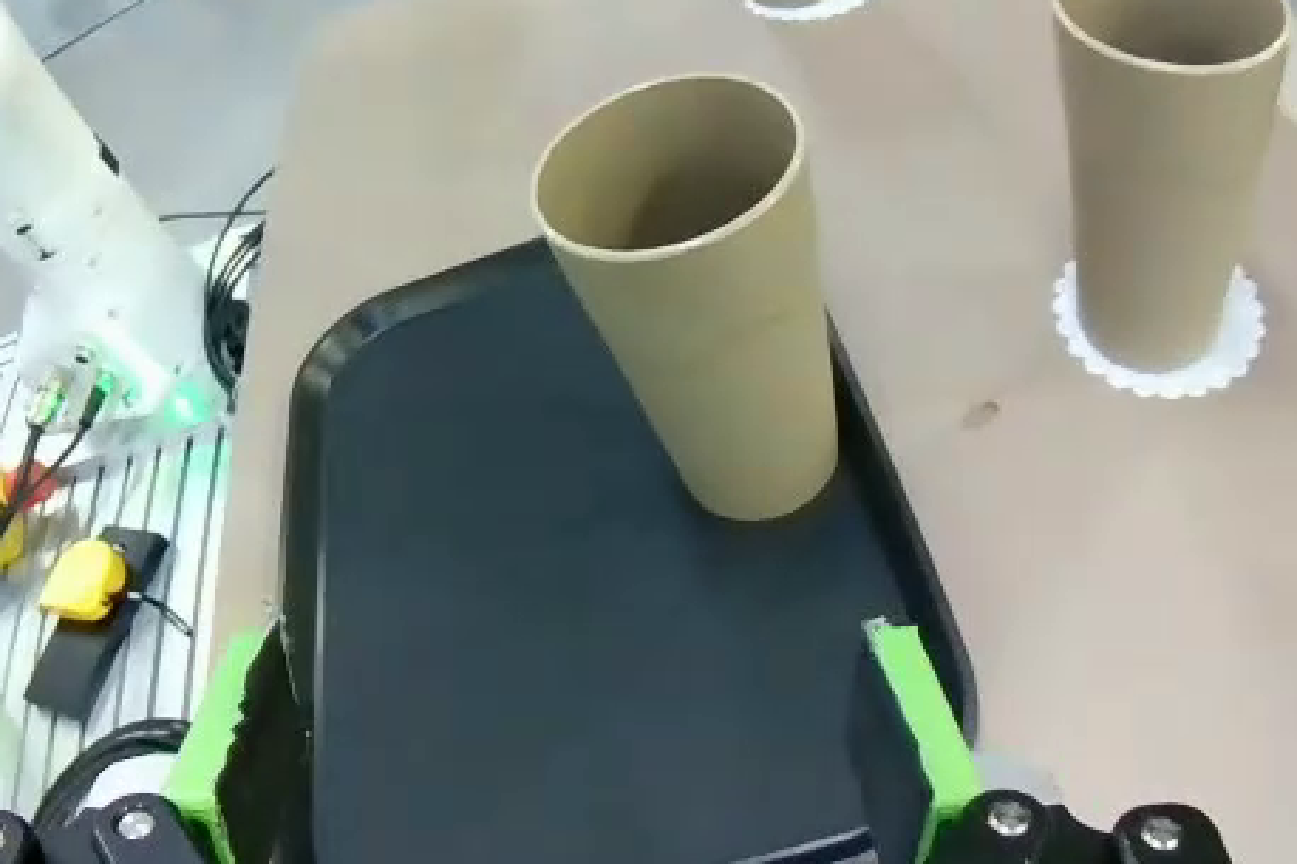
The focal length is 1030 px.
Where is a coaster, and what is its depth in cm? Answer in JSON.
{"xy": [1236, 330], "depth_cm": 36.8}
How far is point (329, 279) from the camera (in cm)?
59.9
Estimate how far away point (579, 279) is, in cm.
30.0
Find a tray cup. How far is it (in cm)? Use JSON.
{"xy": [700, 290], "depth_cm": 28.6}
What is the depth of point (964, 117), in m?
0.507
